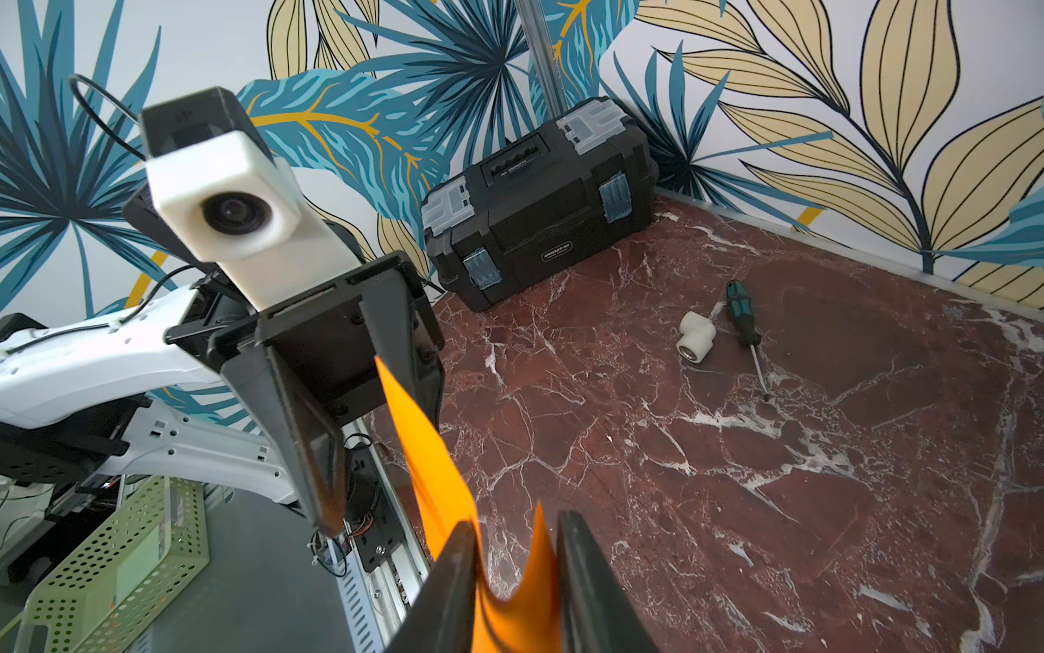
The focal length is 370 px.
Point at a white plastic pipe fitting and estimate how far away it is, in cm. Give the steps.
Pixel: (697, 336)
Endpoints: (687, 360), (702, 315)
Apparent span = sqrt((702 - 687)^2 + (360 - 315)^2) = 47 px
Physical span: about 6.4 cm
Depth = focal length * physical span / apparent span = 370 * 6.4 / 47 = 50.4 cm
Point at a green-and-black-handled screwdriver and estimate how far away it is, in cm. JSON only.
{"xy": [746, 330], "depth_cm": 50.5}
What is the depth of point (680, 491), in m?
0.452
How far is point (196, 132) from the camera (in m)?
0.119
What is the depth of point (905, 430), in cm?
40.0
